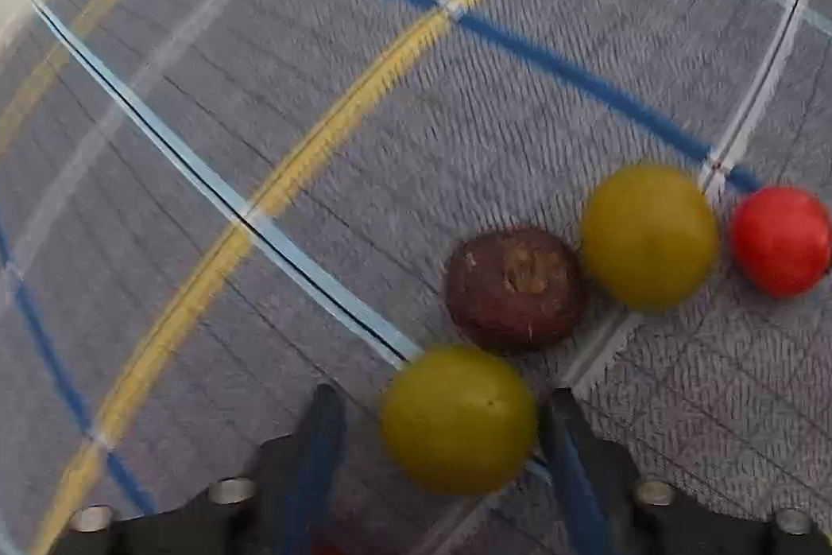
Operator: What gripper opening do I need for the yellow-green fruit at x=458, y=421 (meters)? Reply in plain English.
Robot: Side to side, the width of the yellow-green fruit at x=458, y=421 is about 0.034 m.
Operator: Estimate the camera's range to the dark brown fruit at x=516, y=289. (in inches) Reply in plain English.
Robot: The dark brown fruit at x=516, y=289 lies at roughly 4.4 in from the camera.
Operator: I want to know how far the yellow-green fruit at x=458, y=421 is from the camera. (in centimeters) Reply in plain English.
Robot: The range from the camera to the yellow-green fruit at x=458, y=421 is 9.8 cm.
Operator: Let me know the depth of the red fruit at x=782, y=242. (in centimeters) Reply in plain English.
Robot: The distance between the lens and the red fruit at x=782, y=242 is 10.2 cm.
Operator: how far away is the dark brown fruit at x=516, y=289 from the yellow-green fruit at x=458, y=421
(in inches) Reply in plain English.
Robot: As the crow flies, the yellow-green fruit at x=458, y=421 to the dark brown fruit at x=516, y=289 is 1.3 in.
